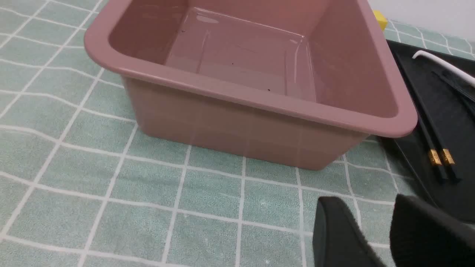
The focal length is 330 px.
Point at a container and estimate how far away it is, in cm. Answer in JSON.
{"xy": [238, 89], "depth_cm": 20.1}
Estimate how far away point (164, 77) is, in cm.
19.4
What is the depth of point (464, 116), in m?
0.411
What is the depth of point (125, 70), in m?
0.190
